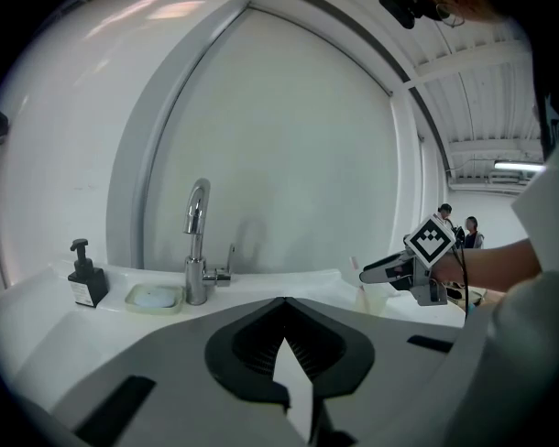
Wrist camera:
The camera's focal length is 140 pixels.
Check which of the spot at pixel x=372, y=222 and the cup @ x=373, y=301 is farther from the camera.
spot at pixel x=372, y=222
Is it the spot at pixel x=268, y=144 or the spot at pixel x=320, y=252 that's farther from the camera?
spot at pixel x=320, y=252
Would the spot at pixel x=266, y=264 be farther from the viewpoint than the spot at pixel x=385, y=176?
No
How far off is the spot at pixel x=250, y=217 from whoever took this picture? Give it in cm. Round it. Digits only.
52
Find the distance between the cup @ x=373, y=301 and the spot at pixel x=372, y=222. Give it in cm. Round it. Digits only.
74
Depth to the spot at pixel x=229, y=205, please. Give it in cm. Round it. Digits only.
49
